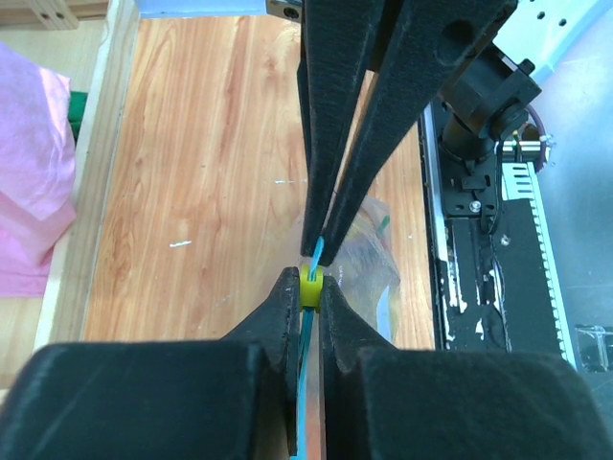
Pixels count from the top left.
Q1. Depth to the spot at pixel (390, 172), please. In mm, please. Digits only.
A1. 470

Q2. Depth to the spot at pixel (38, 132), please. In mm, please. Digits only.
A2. 254

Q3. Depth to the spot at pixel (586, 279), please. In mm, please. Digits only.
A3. 410

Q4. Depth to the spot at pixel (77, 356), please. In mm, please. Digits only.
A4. 33

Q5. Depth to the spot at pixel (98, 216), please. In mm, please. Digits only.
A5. 458

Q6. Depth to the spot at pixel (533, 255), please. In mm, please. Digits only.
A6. 420

